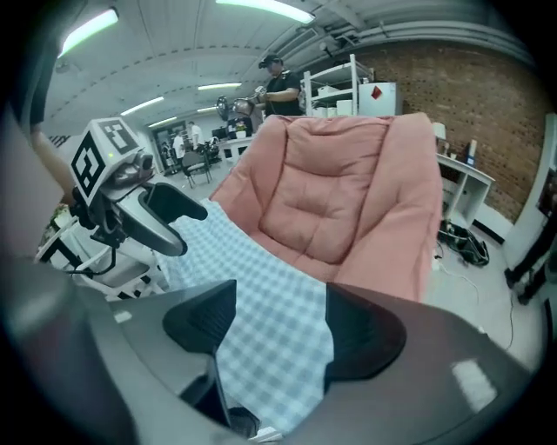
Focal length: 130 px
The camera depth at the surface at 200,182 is 295.8 cm.
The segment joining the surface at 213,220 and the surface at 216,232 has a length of 5.4 cm.
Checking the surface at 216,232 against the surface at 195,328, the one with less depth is the surface at 195,328.
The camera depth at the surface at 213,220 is 35.7 cm.
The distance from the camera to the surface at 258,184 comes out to 50.5 cm.
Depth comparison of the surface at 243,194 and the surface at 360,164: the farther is the surface at 243,194.
